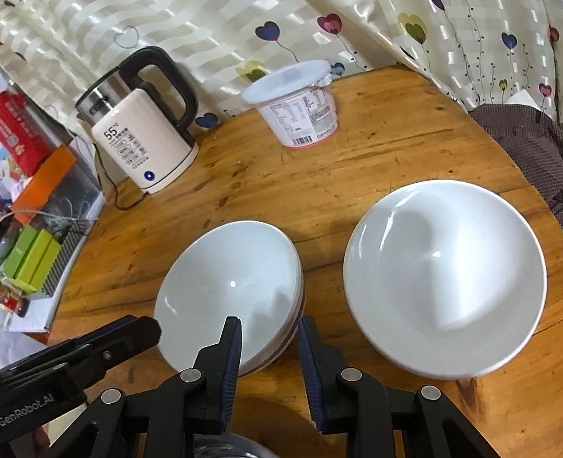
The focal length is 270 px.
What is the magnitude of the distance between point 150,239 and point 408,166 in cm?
34.6

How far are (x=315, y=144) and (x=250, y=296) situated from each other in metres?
0.226

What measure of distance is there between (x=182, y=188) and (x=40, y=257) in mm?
461

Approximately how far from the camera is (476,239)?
0.421 ft

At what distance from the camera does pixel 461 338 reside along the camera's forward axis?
10.8 cm

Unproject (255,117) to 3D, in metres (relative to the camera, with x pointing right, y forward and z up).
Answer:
(-0.048, 0.479, 0.217)

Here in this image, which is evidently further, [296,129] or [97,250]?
[97,250]

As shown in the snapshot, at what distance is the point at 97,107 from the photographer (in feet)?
1.096

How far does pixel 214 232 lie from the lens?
0.191 metres

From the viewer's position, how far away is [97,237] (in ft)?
1.560

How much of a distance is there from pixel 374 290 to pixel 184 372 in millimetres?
98

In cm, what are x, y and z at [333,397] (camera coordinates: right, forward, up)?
(1.7, 6.8, -5.1)

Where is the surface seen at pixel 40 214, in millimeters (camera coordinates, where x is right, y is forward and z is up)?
(-655, 501, 61)

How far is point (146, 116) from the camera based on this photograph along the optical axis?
0.376m

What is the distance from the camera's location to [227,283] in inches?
7.43

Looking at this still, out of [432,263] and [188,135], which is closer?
[432,263]

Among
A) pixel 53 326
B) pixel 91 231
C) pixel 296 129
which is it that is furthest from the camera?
pixel 91 231

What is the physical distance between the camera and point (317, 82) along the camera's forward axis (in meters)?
0.263

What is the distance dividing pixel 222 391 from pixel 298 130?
0.980ft

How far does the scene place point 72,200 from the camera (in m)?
0.603

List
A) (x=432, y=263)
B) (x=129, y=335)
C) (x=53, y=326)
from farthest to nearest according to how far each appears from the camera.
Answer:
(x=53, y=326)
(x=432, y=263)
(x=129, y=335)

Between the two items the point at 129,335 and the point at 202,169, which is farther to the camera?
the point at 202,169

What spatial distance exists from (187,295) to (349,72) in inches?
21.38
